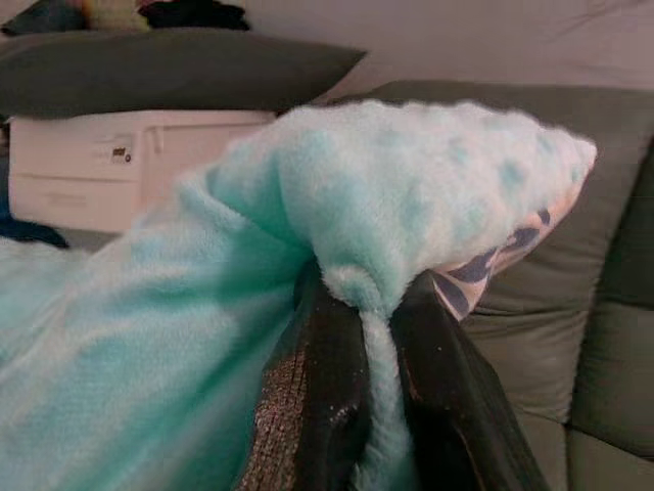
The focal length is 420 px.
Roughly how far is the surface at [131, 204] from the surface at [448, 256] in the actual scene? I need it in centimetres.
67.7
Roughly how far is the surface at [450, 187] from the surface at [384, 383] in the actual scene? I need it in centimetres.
4.6
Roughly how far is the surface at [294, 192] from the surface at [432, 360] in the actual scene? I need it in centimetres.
4.4
